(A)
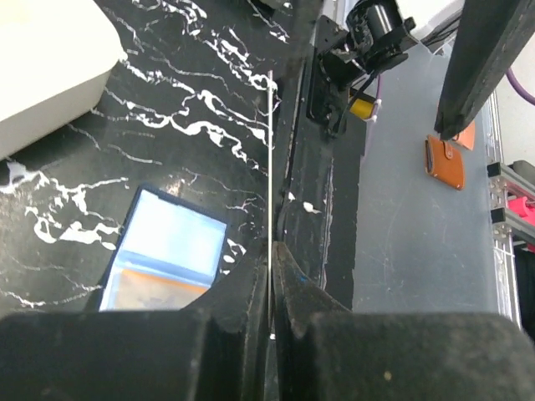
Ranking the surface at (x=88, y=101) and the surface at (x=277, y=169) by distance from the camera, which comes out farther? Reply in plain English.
the surface at (x=277, y=169)
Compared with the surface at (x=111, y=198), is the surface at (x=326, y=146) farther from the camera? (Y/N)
Y
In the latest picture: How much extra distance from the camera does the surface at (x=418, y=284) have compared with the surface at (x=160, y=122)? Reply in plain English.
About 16.9cm.
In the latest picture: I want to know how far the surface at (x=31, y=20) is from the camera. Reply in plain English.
It's roughly 32.6cm from the lens.
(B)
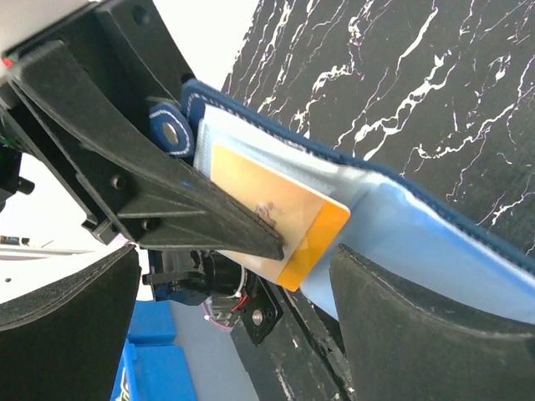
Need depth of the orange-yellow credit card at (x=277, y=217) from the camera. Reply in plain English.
Depth: 14.1cm.
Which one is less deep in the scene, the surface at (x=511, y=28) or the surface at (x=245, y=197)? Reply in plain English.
The surface at (x=245, y=197) is the nearer one.
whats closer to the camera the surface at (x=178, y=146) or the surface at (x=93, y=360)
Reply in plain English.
Closer: the surface at (x=93, y=360)
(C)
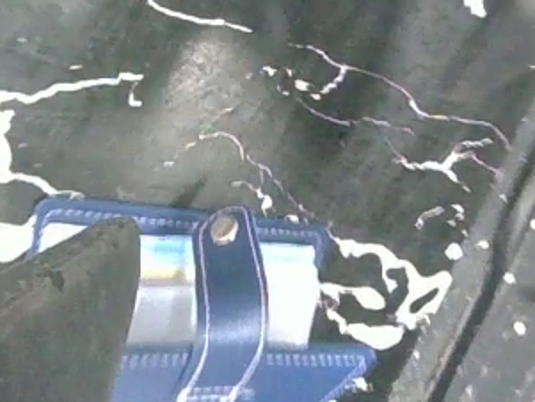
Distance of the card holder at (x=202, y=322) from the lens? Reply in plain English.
Somewhere near 23.0cm.
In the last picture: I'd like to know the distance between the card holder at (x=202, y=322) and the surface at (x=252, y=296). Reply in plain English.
Roughly 1.7cm in a straight line.
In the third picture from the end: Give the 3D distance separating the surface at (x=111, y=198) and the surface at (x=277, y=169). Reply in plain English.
They're about 20.5cm apart.
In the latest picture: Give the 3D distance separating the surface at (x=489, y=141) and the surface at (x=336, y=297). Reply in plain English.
About 9.0cm.
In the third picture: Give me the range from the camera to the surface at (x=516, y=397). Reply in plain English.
Roughly 37.7cm.
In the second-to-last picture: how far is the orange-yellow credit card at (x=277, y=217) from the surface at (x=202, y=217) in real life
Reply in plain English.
roughly 3.8cm
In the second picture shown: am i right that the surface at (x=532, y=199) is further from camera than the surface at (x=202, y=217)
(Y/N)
Y
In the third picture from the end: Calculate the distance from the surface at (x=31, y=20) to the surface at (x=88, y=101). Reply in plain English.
It's about 9.1cm.
